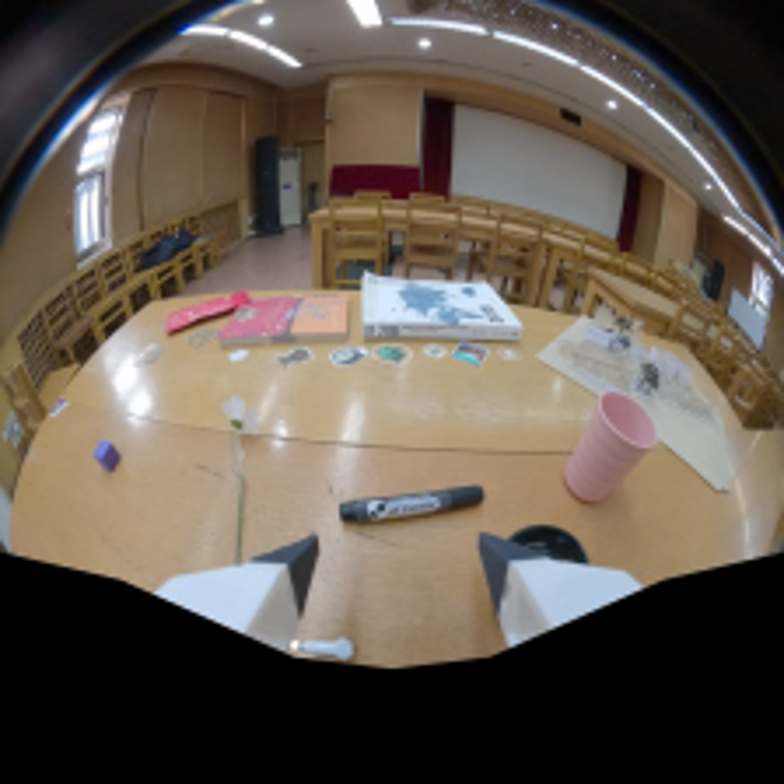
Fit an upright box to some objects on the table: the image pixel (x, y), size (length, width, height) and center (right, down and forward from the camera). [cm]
1. black marker pen: [432, 502], [13.0, 1.8, 2.2], [2.0, 10.5, 26.2] cm

